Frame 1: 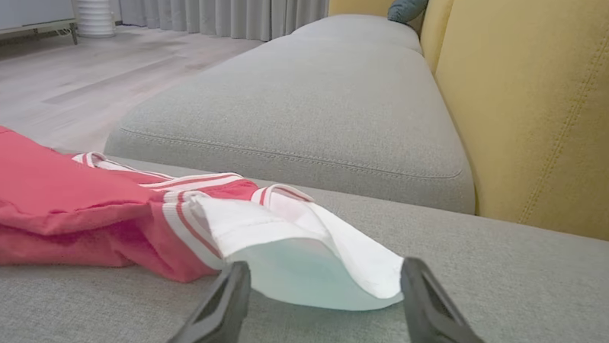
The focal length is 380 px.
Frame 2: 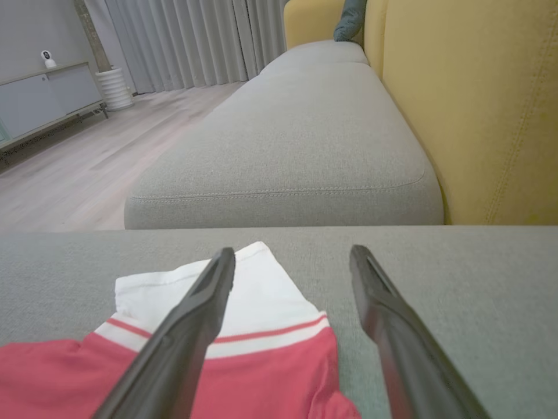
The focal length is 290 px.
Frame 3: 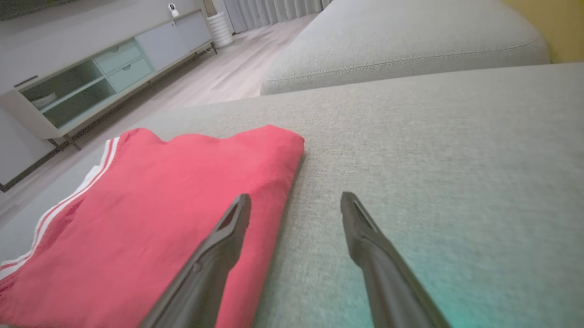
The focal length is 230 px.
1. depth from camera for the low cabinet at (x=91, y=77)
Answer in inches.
About 67.5 inches
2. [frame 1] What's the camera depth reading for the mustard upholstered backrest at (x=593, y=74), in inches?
About 14.6 inches
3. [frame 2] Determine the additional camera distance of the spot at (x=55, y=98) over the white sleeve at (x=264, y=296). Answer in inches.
About 83.6 inches
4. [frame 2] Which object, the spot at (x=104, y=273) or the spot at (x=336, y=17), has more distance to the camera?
The spot at (x=336, y=17)
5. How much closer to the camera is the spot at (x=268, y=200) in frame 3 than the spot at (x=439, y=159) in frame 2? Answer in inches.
13.7 inches
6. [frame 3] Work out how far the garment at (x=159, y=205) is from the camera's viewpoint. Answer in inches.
About 5.8 inches
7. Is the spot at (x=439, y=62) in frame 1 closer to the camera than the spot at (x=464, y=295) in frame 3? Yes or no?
No
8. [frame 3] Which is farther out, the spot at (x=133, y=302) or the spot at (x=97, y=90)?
The spot at (x=97, y=90)
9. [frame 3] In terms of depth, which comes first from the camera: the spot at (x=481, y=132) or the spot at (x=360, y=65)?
The spot at (x=481, y=132)
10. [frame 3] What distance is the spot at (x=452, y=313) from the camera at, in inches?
About 3.4 inches
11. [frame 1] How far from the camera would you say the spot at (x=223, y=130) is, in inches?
About 21.8 inches
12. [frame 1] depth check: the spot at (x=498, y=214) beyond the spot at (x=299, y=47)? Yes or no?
No
